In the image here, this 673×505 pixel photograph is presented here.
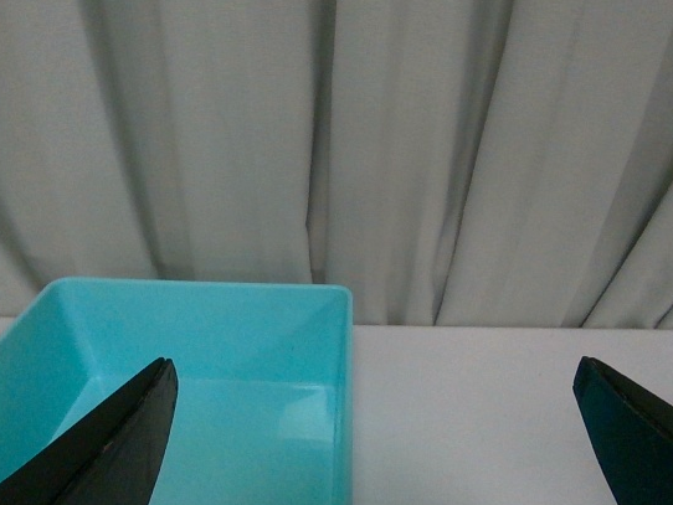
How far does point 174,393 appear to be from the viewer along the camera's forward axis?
101 millimetres

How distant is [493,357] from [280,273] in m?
0.218

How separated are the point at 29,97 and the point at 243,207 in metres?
0.180

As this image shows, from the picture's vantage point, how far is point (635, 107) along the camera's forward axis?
1.207 ft

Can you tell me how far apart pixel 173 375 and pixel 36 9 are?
0.340m

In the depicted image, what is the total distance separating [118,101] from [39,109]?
59mm

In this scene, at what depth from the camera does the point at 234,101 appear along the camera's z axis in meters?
0.361

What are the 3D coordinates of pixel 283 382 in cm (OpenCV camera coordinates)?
(-4.7, 11.5, 43.5)

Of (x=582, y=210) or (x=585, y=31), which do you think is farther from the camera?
(x=582, y=210)

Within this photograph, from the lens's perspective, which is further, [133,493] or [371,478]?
[371,478]

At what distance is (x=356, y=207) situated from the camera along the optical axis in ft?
1.380

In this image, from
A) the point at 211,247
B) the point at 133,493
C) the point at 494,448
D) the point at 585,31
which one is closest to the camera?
the point at 133,493

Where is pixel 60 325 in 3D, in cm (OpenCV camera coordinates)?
(-22.6, 6.0, 39.6)

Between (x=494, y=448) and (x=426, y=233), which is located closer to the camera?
(x=494, y=448)

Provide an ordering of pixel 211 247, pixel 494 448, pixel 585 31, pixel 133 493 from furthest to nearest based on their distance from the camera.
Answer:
pixel 211 247
pixel 494 448
pixel 585 31
pixel 133 493

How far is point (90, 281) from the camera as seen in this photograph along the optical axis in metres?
0.392

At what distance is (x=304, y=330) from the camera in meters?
0.407

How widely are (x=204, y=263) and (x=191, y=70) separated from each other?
0.174m

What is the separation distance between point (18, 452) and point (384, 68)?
0.377m

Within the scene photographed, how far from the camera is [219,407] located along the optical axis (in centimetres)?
41.1

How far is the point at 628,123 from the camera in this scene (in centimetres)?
37.6

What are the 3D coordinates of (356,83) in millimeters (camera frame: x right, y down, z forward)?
(15, -122, 359)

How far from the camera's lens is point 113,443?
0.074 metres
